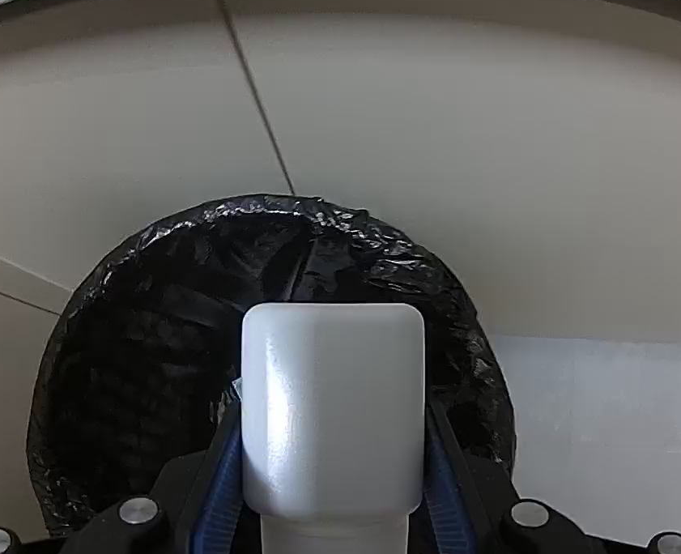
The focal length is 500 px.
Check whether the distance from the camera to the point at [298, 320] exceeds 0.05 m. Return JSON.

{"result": true}

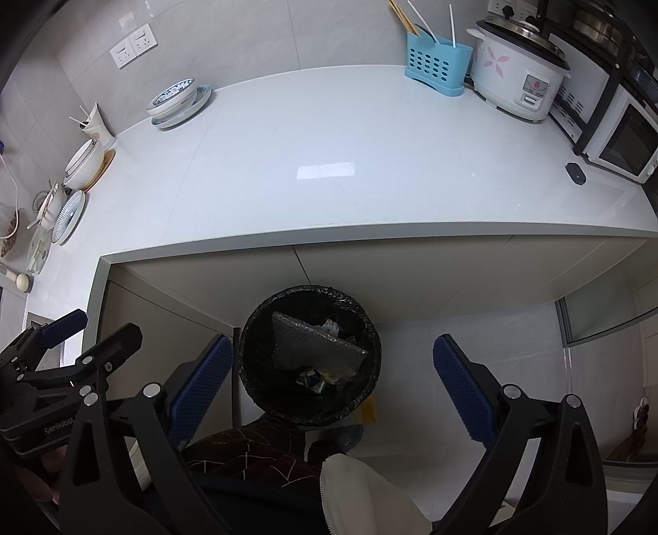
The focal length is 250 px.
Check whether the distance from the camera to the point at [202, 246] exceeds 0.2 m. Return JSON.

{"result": true}

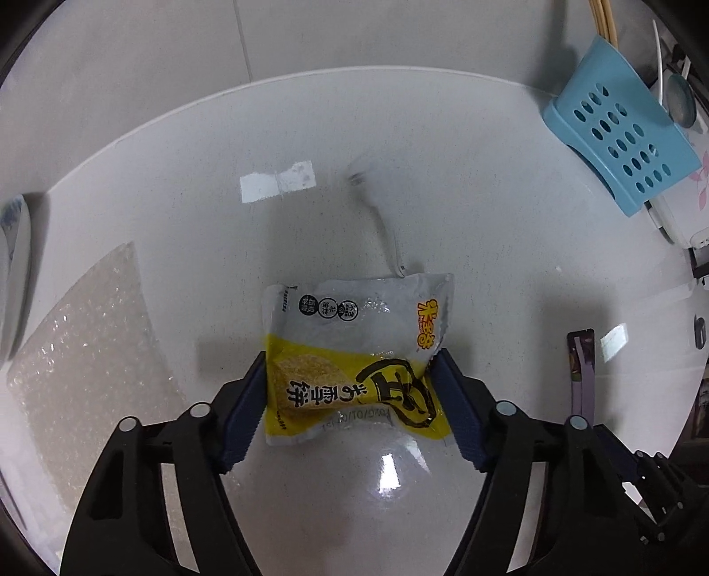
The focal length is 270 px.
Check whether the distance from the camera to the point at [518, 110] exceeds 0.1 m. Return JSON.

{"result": true}

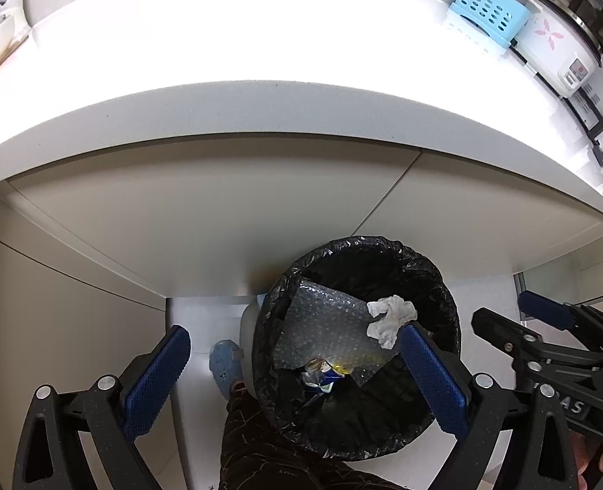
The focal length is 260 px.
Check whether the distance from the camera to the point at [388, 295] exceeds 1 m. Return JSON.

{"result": false}

